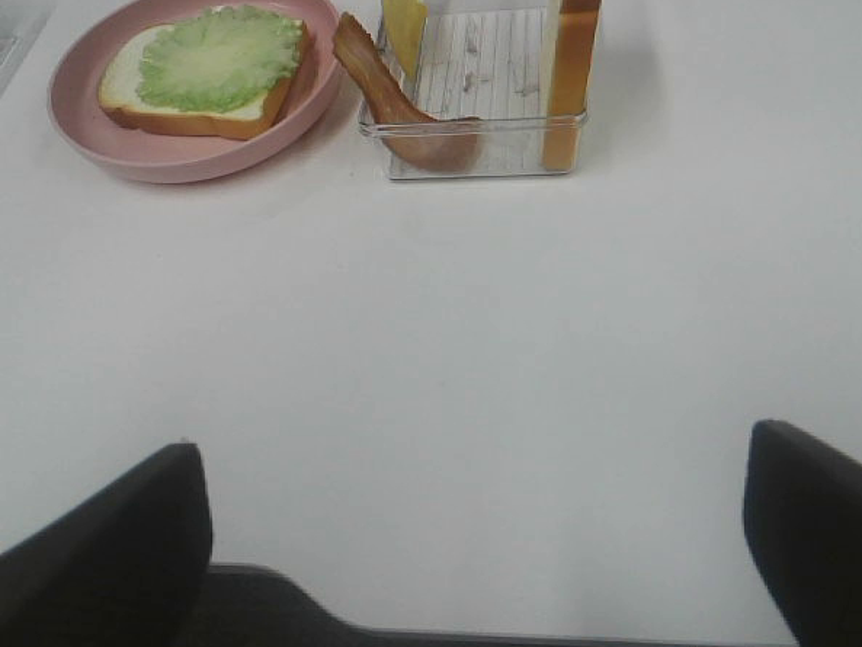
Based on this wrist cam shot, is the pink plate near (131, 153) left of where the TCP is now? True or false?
true

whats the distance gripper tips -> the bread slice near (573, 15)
around 12 inches

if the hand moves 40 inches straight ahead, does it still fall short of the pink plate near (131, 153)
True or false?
false

